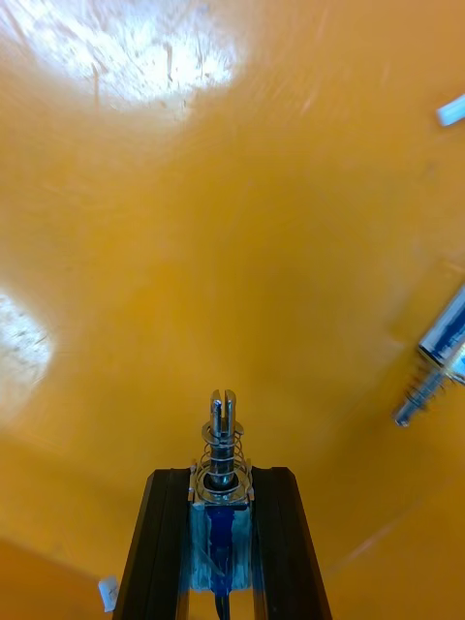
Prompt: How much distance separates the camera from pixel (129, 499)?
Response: ~15.5 centimetres

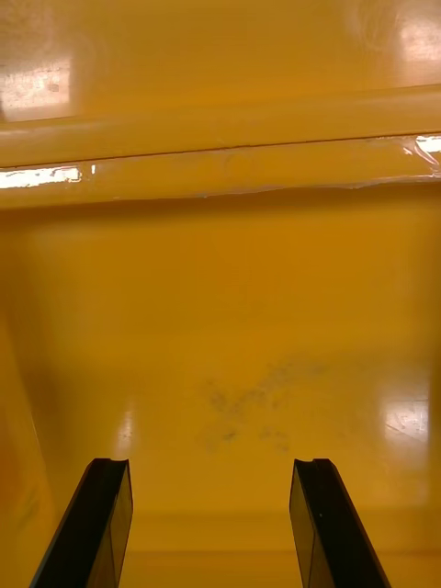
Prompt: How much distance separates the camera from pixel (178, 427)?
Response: ~24.7 centimetres

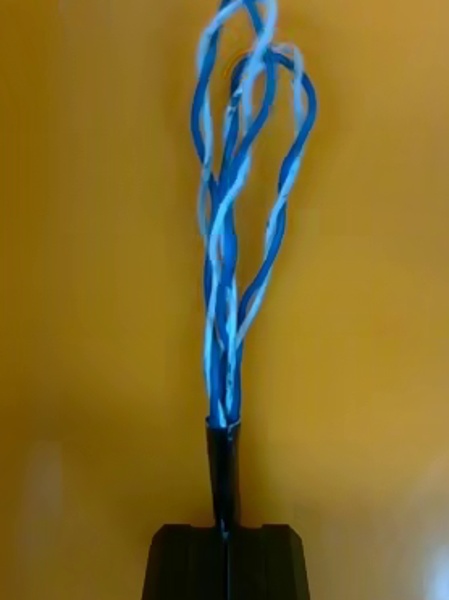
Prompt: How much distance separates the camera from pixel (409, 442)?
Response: ~10.7 centimetres

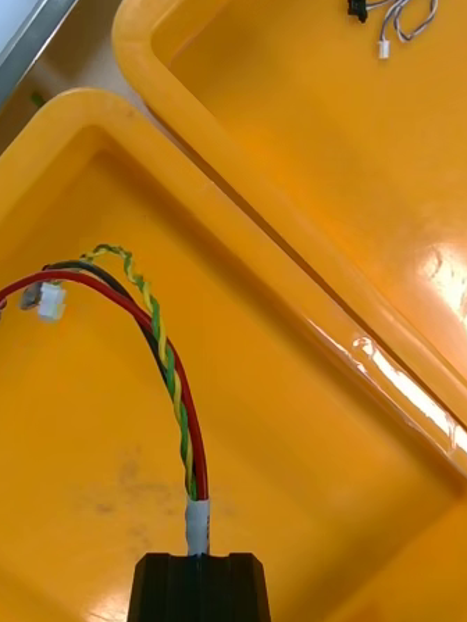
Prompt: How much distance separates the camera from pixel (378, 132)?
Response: ~29.7 centimetres

